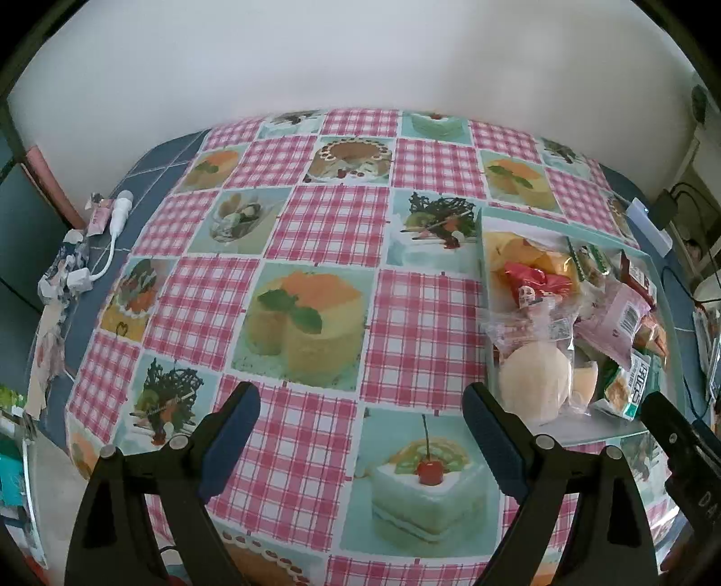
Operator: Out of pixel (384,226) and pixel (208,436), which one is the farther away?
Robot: pixel (384,226)
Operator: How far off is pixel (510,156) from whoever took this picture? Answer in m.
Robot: 0.328 m
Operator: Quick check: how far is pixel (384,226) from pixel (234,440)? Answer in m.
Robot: 0.246 m
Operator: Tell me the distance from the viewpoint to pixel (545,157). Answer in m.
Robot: 0.329 m
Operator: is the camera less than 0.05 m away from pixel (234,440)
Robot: no
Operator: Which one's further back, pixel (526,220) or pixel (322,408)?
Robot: pixel (526,220)
